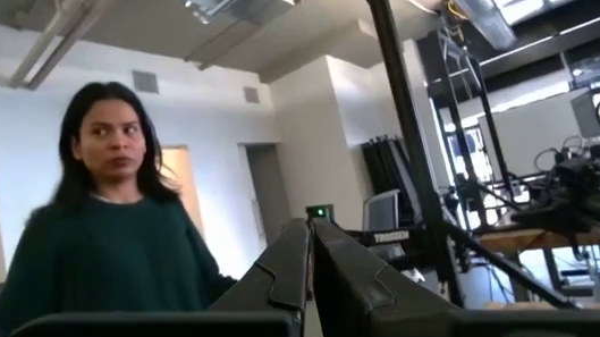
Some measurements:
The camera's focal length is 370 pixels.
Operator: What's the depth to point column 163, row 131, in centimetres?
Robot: 399.8
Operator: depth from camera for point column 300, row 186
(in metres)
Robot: 5.087
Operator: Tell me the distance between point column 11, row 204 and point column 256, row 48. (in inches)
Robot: 119.1
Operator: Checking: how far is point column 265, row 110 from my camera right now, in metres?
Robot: 5.241
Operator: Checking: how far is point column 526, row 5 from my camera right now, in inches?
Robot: 164.1
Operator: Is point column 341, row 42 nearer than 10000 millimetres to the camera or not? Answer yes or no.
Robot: yes
